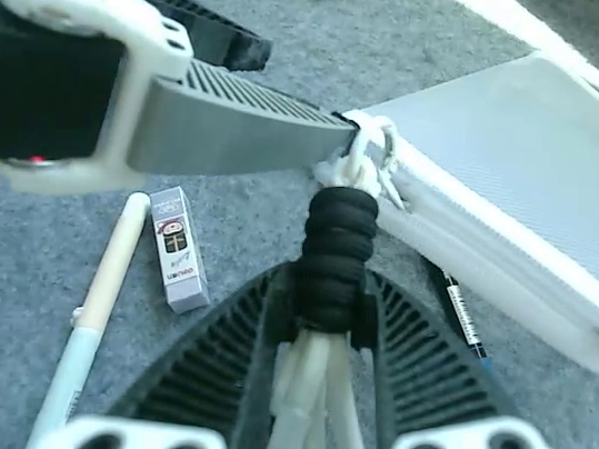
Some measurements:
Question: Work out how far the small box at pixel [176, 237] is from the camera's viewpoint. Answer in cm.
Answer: About 23.5 centimeters.

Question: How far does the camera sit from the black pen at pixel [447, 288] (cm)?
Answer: The black pen at pixel [447, 288] sits about 24.2 centimeters away.

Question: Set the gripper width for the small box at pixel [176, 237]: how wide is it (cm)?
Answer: Around 1.7 centimeters, I'd say.

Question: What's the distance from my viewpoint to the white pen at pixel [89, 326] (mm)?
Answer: Depth: 214 millimeters.

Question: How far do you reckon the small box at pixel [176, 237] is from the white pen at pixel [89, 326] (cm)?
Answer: My estimate is 5.1 centimeters.

